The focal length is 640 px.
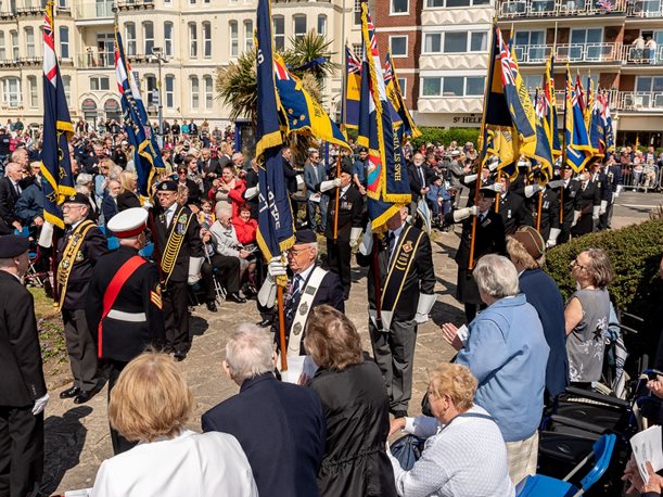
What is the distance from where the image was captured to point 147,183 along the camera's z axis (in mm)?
9018

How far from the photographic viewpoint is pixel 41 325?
9386mm

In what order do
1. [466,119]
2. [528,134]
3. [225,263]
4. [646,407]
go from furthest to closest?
[466,119] → [225,263] → [528,134] → [646,407]

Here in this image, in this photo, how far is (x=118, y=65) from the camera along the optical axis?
30.9 ft

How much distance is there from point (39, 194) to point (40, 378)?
654 cm

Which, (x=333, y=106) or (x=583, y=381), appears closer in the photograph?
(x=583, y=381)

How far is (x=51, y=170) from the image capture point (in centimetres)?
761

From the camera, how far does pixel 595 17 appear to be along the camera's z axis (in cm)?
4146

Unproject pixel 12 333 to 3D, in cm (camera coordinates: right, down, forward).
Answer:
(-245, 65, 490)

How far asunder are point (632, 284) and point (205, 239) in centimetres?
640

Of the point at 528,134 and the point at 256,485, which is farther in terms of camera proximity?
the point at 528,134

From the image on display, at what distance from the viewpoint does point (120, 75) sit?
9254 mm

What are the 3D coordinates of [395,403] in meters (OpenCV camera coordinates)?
(0.67, 1.63, 6.77)

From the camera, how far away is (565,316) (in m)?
5.75

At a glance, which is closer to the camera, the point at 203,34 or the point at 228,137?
the point at 228,137

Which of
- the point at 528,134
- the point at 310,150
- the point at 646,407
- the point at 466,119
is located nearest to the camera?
the point at 646,407

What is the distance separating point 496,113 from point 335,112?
38.5 m

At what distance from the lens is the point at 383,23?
4697 cm

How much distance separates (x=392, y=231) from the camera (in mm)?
6831

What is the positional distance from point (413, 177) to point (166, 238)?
6734 mm

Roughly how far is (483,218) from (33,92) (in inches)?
2173

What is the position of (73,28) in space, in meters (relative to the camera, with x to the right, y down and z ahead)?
(-21.57, -18.35, 53.58)

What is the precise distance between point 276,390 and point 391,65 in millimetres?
10257
